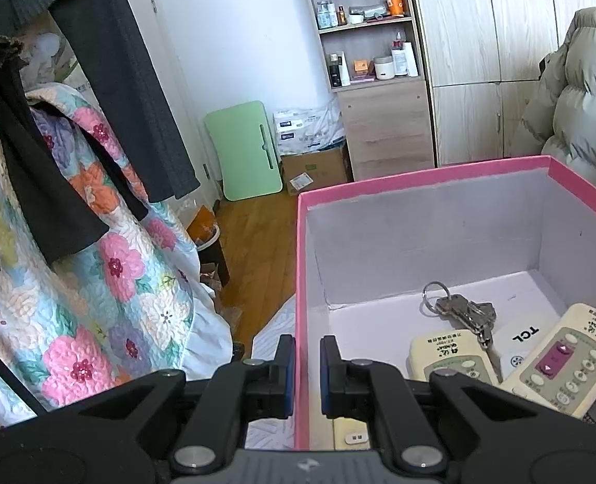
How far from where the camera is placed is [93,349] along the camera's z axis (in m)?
0.635

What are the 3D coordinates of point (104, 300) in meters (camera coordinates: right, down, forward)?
(-0.447, 0.133, 0.807)

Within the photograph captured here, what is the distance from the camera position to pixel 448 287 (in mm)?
312

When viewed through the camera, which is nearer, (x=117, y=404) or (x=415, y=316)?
(x=117, y=404)

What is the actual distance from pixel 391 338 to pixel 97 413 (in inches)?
9.80

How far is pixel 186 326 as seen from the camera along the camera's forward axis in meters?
1.002

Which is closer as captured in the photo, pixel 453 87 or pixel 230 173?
pixel 453 87

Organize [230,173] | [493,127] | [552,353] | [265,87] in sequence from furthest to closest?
[230,173] > [265,87] > [493,127] > [552,353]

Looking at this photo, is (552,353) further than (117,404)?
Yes

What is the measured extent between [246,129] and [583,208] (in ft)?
7.316

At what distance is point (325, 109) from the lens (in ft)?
6.624

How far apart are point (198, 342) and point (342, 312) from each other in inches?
31.48

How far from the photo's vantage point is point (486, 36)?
151.8 cm

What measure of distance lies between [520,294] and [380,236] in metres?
0.133

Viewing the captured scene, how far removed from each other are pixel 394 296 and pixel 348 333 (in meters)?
0.053

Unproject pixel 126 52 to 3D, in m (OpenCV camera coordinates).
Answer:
(-0.359, -0.400, 0.681)

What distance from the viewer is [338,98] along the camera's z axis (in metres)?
1.833

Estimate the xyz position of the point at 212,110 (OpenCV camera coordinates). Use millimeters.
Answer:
(-528, -814, 2243)

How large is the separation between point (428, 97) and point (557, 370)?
72.44 inches

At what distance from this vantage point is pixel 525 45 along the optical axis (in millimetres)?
1501

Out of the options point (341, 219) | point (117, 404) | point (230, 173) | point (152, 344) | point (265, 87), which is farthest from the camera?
point (230, 173)

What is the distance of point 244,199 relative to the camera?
2467 mm

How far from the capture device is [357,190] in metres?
0.273
